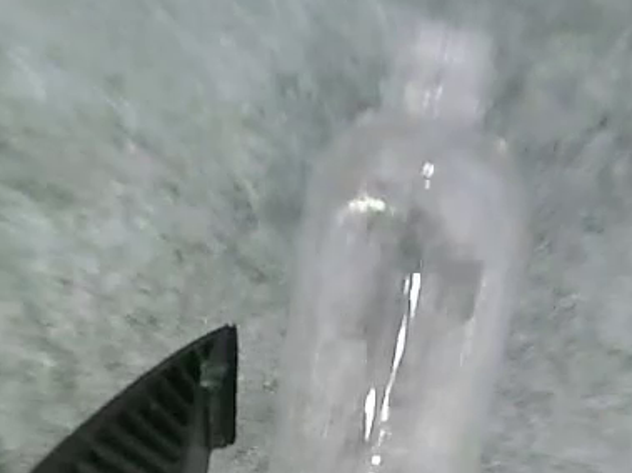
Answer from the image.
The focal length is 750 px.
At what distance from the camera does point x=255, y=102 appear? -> It's roughly 0.150 meters from the lens.
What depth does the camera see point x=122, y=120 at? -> I'd say 0.149 meters.
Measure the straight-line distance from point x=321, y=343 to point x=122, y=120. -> 0.063 meters
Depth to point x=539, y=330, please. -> Approximately 0.170 meters.
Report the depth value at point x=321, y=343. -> 0.166 meters or so.
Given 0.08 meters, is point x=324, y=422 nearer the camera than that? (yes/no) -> No
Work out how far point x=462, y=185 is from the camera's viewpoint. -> It's 0.158 meters away.
